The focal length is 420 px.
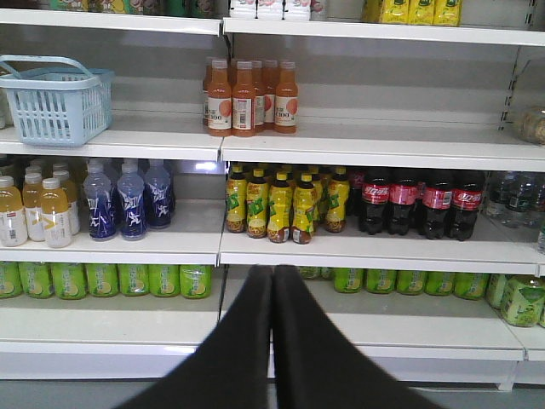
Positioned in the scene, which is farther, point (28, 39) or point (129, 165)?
point (28, 39)

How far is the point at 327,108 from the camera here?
136.7 cm

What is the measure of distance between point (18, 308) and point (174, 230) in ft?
1.45

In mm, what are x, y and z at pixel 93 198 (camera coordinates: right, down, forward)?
(-479, 18, 1151)

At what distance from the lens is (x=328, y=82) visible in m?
1.34

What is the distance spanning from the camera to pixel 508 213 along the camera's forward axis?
1.38m

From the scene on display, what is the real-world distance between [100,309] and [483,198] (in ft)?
4.11

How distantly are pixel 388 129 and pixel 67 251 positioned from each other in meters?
0.96

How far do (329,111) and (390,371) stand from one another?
81.7 centimetres

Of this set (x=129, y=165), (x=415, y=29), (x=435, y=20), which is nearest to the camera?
(x=415, y=29)

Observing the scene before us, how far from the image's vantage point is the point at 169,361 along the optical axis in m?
1.22

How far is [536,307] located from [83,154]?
135.2cm

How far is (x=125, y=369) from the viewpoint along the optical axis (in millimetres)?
1082

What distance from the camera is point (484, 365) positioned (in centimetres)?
124.4

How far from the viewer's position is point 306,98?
135.6cm

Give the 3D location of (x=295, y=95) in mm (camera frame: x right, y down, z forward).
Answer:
(73, -272, 1196)

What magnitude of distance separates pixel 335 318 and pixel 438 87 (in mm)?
795

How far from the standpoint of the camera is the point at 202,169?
1.44 m

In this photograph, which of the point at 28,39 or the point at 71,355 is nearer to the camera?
the point at 71,355

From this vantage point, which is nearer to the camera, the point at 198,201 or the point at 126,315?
the point at 126,315

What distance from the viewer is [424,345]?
1217 mm

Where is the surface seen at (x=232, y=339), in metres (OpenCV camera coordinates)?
(-0.007, 0.028, 0.079)

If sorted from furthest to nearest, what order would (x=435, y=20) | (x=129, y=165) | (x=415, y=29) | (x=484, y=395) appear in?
1. (x=484, y=395)
2. (x=129, y=165)
3. (x=435, y=20)
4. (x=415, y=29)
